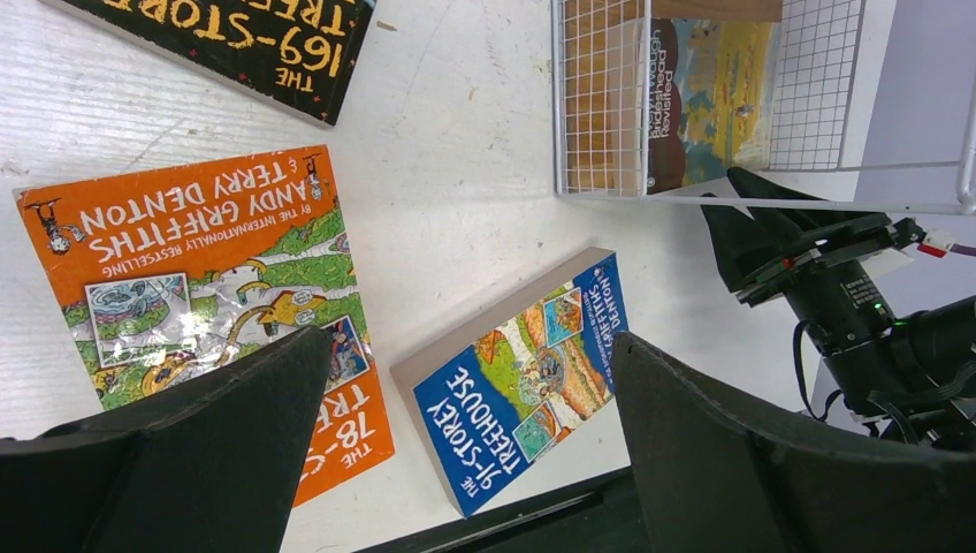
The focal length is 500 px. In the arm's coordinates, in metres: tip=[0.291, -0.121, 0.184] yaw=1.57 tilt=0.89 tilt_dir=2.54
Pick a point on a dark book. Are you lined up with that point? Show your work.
Dark book: at (279, 45)
Where the gripper would land if lowered straight down: (318, 269)
Error right in the image ≈ -0.013 m
Error up in the image ≈ 0.113 m
Image right, in the arm's axes = (cos(yaw), sin(yaw)) = (cos(1.57), sin(1.57)) = (0.001, 1.000)
Image up, in the arm's axes = (-sin(yaw), cos(yaw)) = (-1.000, 0.001)
Move = error right × image right + error up × image up = -0.013 × (0.001, 1.000) + 0.113 × (-1.000, 0.001) = (-0.113, -0.013) m
Goal = tip + move = (0.291, -0.121) + (-0.113, -0.013) = (0.178, -0.134) m
Distance to move = √((-0.113)² + (-0.013)²) = 0.114 m
Lined up (within 0.02 m)? 0.114 ≥ 0.02, so no
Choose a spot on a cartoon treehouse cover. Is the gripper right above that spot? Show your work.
Cartoon treehouse cover: at (195, 252)
Where the gripper would land if lowered straight down: (318, 269)
Error right in the image ≈ -0.058 m
Error up in the image ≈ 0.014 m
Image right, in the arm's axes = (cos(yaw), sin(yaw)) = (cos(1.57), sin(1.57)) = (0.001, 1.000)
Image up, in the arm's axes = (-sin(yaw), cos(yaw)) = (-1.000, 0.001)
Move = error right × image right + error up × image up = -0.058 × (0.001, 1.000) + 0.014 × (-1.000, 0.001) = (-0.014, -0.058) m
Goal = tip + move = (0.291, -0.121) + (-0.014, -0.058) = (0.277, -0.179) m
Distance to move = √((-0.014)² + (-0.058)²) = 0.060 m
Lined up (within 0.02 m)? 0.060 ≥ 0.02, so no
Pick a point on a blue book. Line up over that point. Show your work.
Blue book: at (506, 383)
Where the gripper would land if lowered straight down: (318, 269)
Error right in the image ≈ 0.130 m
Error up in the image ≈ -0.095 m
Image right, in the arm's axes = (cos(yaw), sin(yaw)) = (cos(1.57), sin(1.57)) = (0.001, 1.000)
Image up, in the arm's axes = (-sin(yaw), cos(yaw)) = (-1.000, 0.001)
Move = error right × image right + error up × image up = 0.130 × (0.001, 1.000) + (-0.095) × (-1.000, 0.001) = (0.095, 0.130) m
Goal = tip + move = (0.291, -0.121) + (0.095, 0.130) = (0.386, 0.009) m
Distance to move = √(0.095² + 0.130²) = 0.161 m
Already lined up (within 0.02 m)? 0.161 ≥ 0.02, so no
